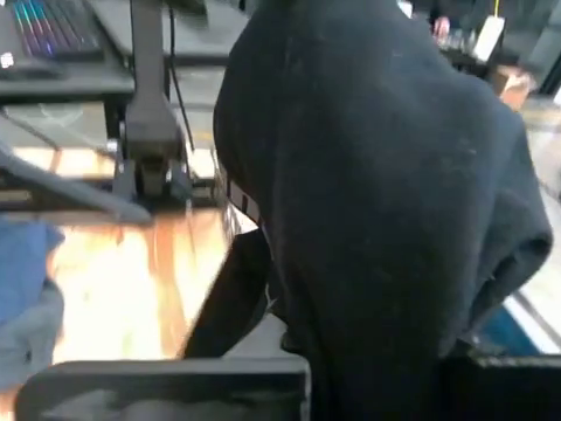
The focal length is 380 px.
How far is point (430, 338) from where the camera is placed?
2.45 inches

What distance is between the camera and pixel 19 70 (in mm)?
776

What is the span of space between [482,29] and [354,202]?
2922 millimetres

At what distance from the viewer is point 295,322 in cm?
6.9

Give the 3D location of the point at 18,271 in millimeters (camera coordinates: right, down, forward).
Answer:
(-302, 71, 446)

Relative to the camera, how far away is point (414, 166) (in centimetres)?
7.0

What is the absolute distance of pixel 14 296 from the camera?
1.431 ft

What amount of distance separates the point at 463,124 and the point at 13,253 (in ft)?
1.70

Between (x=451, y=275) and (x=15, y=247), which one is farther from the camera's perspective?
(x=15, y=247)

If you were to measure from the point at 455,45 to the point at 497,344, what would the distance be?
253.9cm

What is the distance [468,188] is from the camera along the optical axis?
2.61 inches

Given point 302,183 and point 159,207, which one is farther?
point 159,207

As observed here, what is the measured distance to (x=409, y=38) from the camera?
3.52 inches

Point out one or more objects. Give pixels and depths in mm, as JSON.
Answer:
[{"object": "black cloth", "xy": [383, 291], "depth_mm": 64}]

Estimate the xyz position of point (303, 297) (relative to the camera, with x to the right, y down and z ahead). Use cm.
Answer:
(0.5, 1.7, 7.3)

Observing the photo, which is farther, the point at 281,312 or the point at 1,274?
the point at 1,274

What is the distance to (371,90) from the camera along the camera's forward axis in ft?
0.26

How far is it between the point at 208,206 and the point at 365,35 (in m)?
0.60
